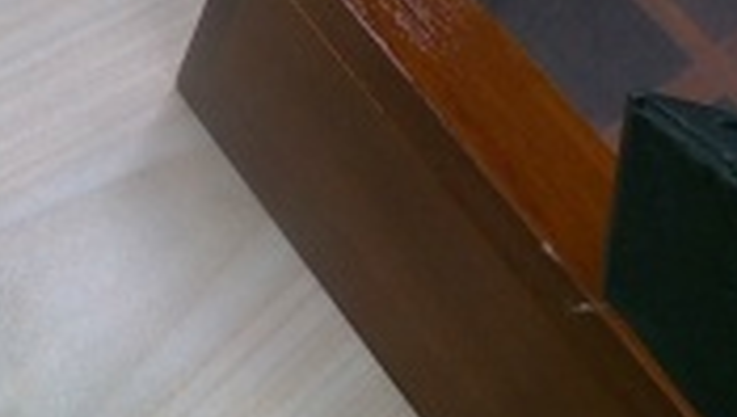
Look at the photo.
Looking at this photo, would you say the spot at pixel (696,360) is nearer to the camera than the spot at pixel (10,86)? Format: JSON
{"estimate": true}

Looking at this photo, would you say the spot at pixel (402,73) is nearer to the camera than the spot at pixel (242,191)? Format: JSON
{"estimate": true}

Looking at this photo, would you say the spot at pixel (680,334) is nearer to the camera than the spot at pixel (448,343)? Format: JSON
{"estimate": true}

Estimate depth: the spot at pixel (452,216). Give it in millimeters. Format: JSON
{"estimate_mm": 153}

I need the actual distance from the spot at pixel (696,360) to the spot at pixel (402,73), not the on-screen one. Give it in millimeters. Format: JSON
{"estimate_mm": 68}

